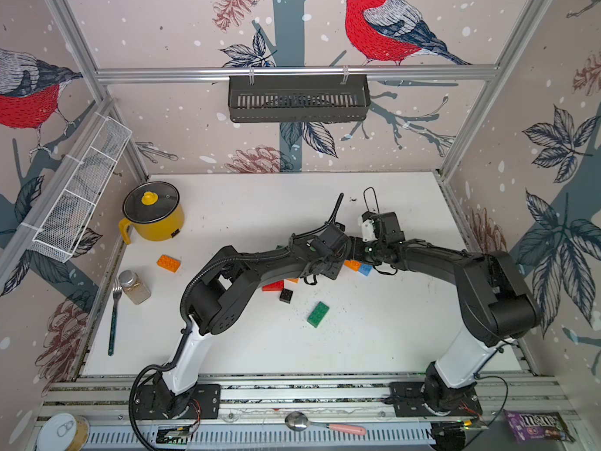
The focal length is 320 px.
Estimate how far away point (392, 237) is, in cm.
78.0
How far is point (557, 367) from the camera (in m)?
0.79
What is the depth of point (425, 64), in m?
0.94
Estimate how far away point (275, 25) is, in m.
0.88
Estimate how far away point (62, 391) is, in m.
0.78
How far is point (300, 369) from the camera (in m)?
0.80
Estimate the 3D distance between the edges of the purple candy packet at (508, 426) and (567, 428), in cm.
12.8
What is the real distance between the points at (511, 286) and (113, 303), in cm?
94.8
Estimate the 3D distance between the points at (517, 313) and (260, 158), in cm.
92.1
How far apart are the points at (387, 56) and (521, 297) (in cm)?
72.4
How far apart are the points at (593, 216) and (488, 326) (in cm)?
40.7
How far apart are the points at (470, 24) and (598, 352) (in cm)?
83.1
